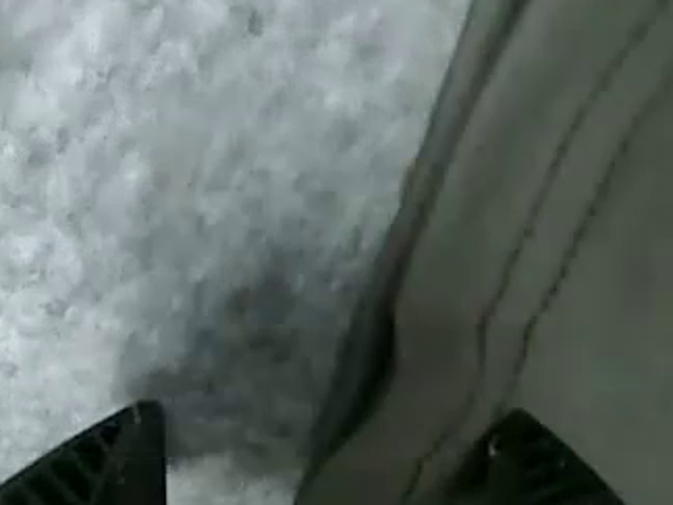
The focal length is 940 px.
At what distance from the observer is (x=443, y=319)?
0.113 meters

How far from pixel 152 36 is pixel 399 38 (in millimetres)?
25

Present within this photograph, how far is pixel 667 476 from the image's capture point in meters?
0.130

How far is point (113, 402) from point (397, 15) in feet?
0.190

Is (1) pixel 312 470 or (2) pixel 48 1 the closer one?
(2) pixel 48 1

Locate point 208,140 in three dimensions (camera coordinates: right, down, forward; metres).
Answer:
(-0.014, -0.012, 0.101)

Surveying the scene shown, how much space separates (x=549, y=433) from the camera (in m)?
0.114

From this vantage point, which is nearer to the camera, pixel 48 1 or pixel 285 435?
pixel 48 1

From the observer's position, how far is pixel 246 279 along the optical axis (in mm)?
110

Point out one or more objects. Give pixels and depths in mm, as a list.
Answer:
- hem [391,481]: 124 mm

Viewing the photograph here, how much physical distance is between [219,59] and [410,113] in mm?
21

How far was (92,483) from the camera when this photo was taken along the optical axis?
0.104 meters

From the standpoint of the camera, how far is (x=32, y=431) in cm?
11.7

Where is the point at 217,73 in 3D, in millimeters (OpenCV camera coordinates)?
(-12, -18, 97)

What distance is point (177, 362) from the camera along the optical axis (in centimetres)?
11.4

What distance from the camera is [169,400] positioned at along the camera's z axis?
0.384 feet
